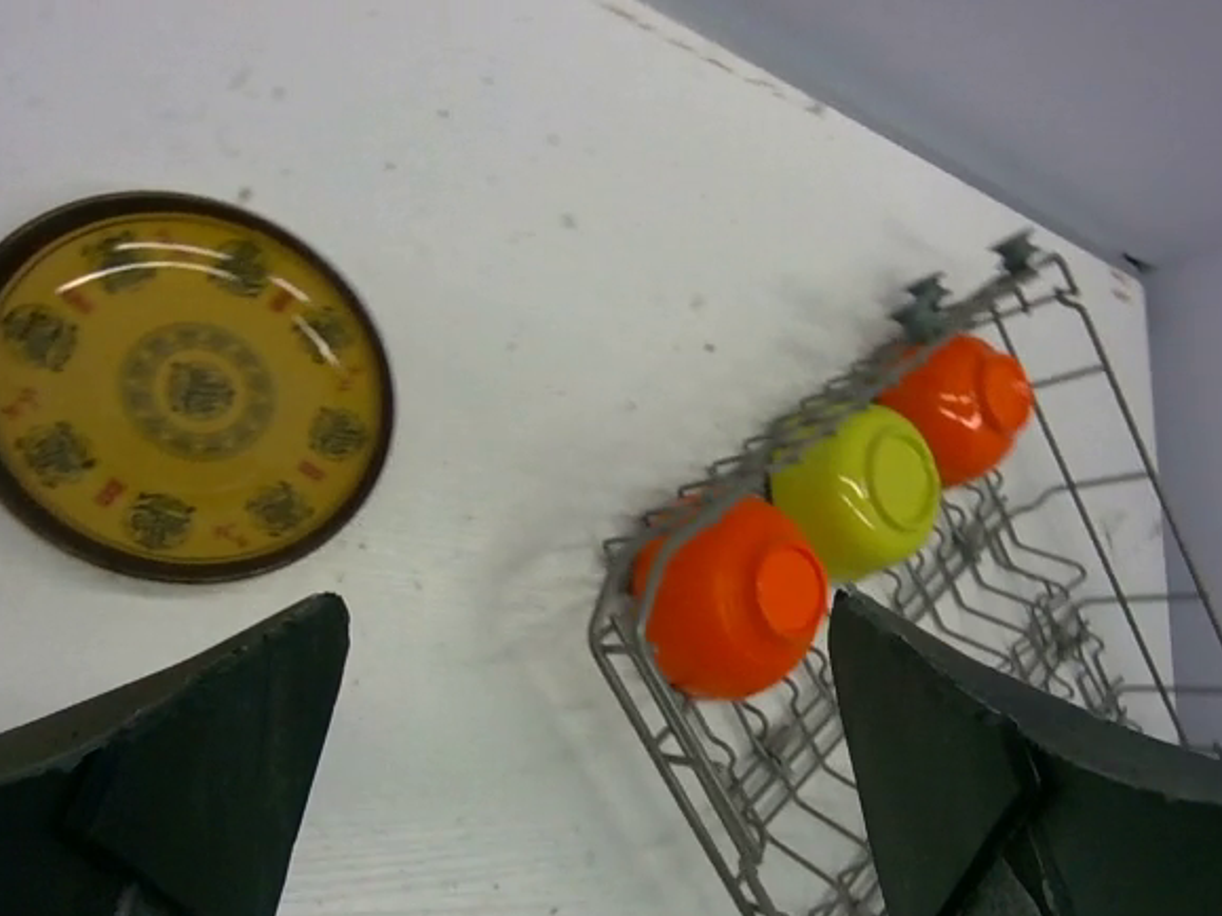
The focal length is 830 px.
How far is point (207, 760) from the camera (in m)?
0.10
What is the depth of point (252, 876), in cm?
11.1
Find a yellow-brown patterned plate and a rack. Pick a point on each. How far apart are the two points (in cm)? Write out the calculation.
Yellow-brown patterned plate: at (169, 380), depth ≈ 31.2 cm
Rack: at (1026, 579), depth ≈ 62.2 cm
Offset across the image ≈ 49.0 cm
Depth offset = 62.2 - 31.2 = 31.0 cm
Total distance = √(offset across the image² + depth offset²) = √(49.0² + 31.0²) = 58.0 cm
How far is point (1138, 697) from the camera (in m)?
0.68
